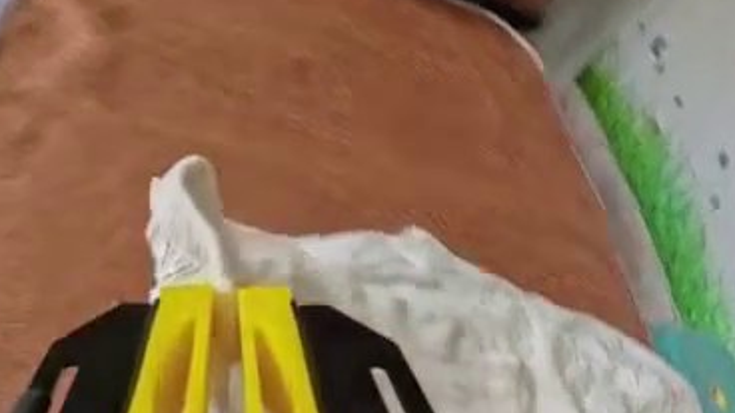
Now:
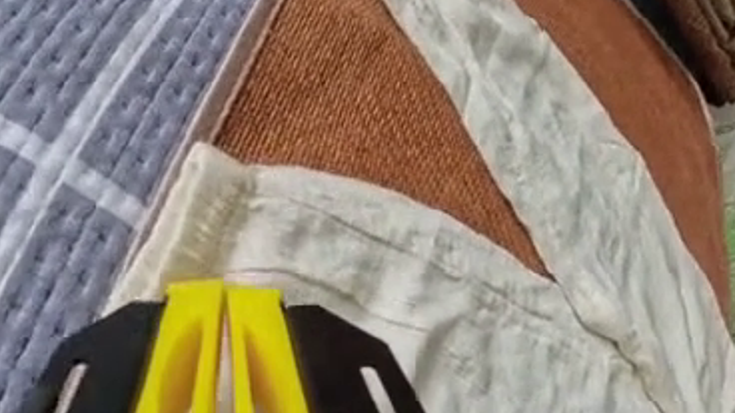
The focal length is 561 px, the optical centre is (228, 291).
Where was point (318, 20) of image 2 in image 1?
out of view
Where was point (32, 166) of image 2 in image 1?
out of view
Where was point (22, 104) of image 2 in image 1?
out of view
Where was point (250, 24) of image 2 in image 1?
out of view
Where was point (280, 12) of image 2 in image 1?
out of view
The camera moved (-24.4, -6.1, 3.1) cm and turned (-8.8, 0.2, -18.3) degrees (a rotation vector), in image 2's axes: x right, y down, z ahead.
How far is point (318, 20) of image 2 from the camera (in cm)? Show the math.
Same point in image 1: out of view, so can't triangulate
Depth by eye ≈ 40.4 cm
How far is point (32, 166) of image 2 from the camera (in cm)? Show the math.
Same point in image 1: out of view, so can't triangulate
Depth by eye ≈ 27.7 cm
